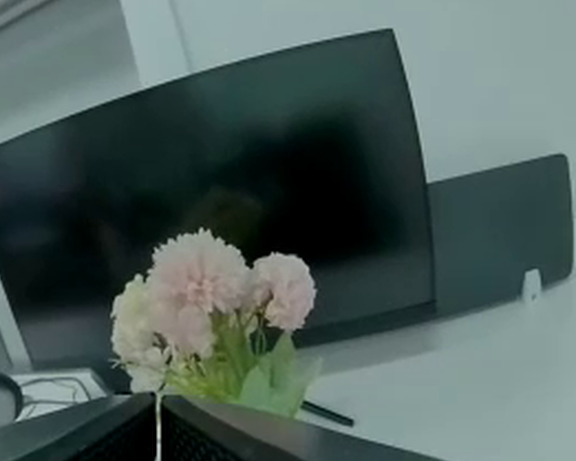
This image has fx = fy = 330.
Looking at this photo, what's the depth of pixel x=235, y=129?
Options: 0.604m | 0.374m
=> 0.374m
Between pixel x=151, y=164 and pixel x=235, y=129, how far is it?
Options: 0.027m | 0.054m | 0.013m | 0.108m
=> 0.108m
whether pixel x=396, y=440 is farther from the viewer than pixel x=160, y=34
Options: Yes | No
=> No
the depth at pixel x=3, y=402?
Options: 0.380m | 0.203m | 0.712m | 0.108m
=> 0.108m
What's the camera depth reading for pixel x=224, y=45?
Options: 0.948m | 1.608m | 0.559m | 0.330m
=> 0.559m
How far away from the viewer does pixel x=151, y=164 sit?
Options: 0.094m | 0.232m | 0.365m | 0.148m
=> 0.365m
